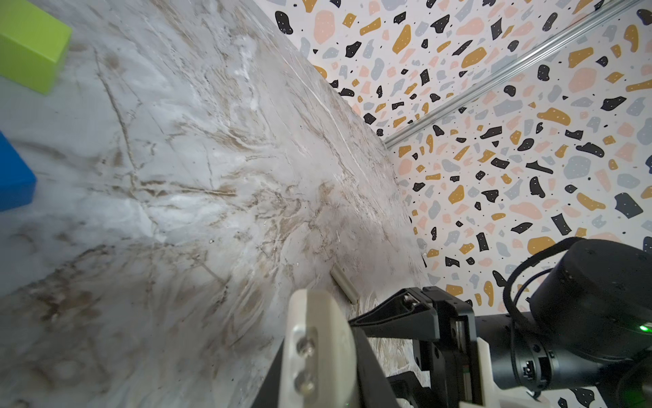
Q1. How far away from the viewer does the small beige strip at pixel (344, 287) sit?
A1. The distance from the camera to the small beige strip at pixel (344, 287) is 31.3 cm.

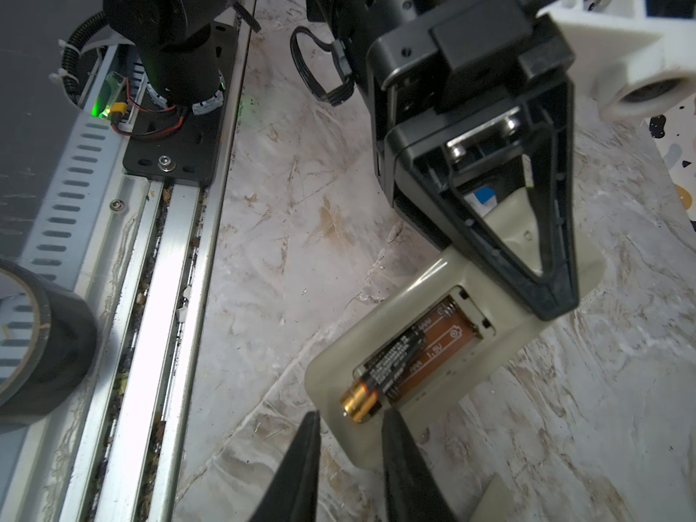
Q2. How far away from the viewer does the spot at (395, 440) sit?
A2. The distance from the camera to the spot at (395, 440) is 7.9 cm.

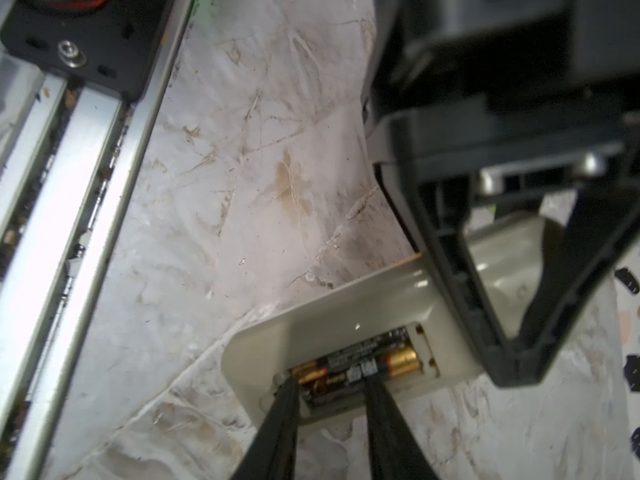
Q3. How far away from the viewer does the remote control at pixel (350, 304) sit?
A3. The distance from the camera to the remote control at pixel (350, 304) is 9.6 cm.

